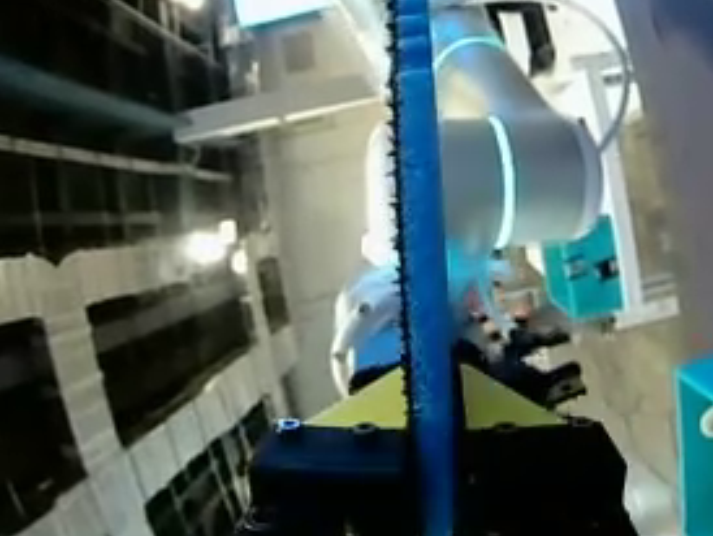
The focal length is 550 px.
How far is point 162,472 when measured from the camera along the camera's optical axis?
623.6 cm

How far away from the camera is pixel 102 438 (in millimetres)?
5480

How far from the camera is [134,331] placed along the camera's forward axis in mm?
6176

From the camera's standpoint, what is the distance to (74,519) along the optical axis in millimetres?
4864

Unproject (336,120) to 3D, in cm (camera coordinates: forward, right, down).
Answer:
(718.5, -28.1, -194.9)

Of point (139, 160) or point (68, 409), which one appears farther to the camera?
point (139, 160)

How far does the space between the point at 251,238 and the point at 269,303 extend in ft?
3.245

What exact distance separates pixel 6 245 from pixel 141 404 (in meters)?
2.495

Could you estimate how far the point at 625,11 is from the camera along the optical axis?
2.827ft

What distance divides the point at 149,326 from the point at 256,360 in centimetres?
229.8

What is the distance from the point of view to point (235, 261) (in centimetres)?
805.4

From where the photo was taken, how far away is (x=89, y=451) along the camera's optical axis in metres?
5.270

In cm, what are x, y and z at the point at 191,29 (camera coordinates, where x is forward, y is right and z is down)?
(708.2, -245.8, -325.2)

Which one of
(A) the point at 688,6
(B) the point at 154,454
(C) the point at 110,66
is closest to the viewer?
(A) the point at 688,6

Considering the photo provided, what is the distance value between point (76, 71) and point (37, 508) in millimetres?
4541

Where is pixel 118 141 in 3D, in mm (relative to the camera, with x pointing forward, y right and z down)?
(6009, -2872, -1361)

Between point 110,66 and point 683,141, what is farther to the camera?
point 110,66

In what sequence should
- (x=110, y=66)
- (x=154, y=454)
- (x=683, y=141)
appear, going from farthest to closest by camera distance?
(x=154, y=454) > (x=110, y=66) > (x=683, y=141)

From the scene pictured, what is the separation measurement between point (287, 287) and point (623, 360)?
195.78 inches

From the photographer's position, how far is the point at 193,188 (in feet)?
24.634

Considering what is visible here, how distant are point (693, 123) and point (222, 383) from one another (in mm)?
7747

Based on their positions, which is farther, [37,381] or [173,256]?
[173,256]

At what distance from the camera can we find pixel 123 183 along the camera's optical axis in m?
6.112
